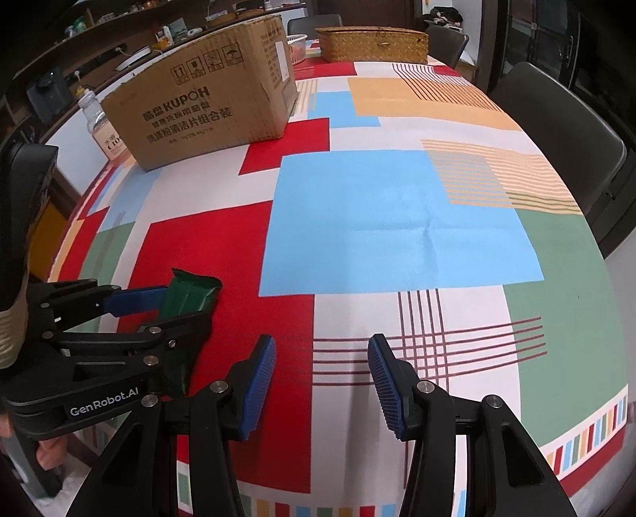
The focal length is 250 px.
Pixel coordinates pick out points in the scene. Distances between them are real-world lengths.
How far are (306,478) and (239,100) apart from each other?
0.32m

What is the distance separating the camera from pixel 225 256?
0.601 feet

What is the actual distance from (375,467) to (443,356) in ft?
0.25

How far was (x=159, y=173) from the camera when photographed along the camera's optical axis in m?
0.27

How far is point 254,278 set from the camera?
17.0 cm

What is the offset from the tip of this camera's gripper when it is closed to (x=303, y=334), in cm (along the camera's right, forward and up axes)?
(-1.2, 1.8, -0.1)

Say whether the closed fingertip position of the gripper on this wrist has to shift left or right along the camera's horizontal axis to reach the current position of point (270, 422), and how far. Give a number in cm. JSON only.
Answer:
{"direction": "left", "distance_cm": 3.1}

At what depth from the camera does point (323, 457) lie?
0.361 feet

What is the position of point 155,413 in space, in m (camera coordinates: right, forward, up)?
(-0.054, 0.056, -0.045)

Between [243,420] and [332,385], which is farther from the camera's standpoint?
[332,385]

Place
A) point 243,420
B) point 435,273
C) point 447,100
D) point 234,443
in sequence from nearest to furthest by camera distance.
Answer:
1. point 243,420
2. point 234,443
3. point 435,273
4. point 447,100

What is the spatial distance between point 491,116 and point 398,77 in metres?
0.19

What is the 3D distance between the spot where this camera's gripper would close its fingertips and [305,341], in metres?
0.02

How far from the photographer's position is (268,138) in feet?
0.82

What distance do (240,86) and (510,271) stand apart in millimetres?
296

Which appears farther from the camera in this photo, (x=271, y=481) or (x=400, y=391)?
(x=271, y=481)

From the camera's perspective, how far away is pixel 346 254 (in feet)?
0.56

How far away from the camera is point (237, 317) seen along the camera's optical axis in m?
0.16

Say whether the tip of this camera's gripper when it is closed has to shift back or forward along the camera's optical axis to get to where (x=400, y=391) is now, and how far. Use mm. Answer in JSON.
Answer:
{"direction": "back", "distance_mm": 53}

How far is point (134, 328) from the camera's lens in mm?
165

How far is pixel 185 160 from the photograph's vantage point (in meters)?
0.27

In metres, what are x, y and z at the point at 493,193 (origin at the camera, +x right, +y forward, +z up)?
(0.163, 0.181, 0.076)

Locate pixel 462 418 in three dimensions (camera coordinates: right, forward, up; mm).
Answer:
(49, 64, -50)

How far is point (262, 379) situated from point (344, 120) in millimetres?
292

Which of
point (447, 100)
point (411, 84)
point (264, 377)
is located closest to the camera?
point (264, 377)

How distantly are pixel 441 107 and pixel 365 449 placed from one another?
40.5 centimetres

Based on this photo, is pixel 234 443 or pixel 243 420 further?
pixel 234 443
